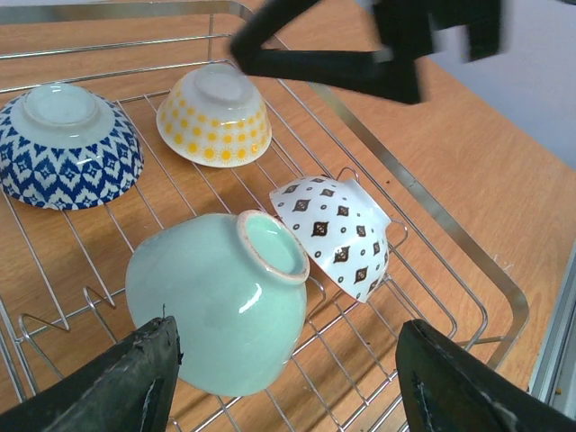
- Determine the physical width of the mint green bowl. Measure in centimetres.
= 9.7
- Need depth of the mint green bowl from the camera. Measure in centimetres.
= 18.2
